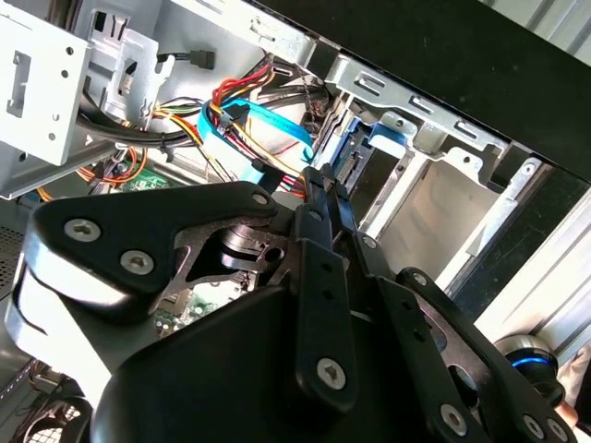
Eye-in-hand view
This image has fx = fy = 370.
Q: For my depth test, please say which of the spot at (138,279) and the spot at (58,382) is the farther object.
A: spot at (58,382)
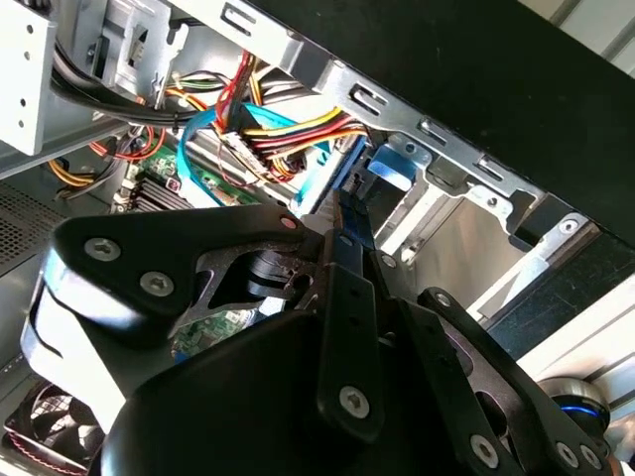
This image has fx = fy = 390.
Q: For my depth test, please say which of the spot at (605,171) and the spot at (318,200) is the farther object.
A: spot at (318,200)
